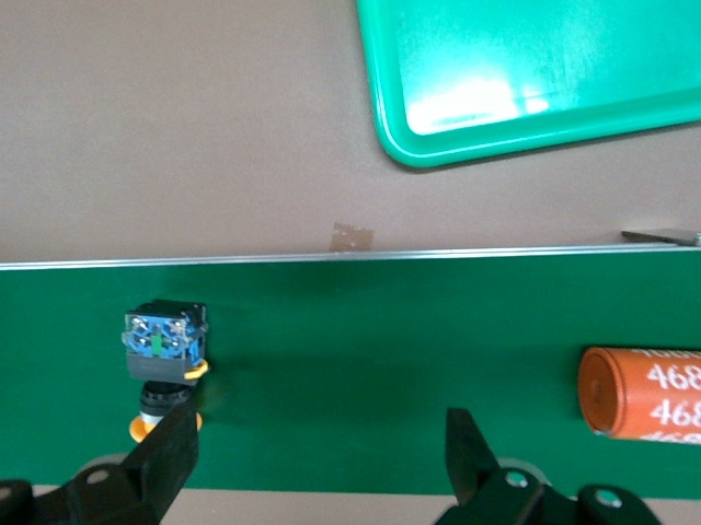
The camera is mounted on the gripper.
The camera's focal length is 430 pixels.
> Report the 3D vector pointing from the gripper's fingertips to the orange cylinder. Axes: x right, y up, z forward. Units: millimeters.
(150, -4, 40)
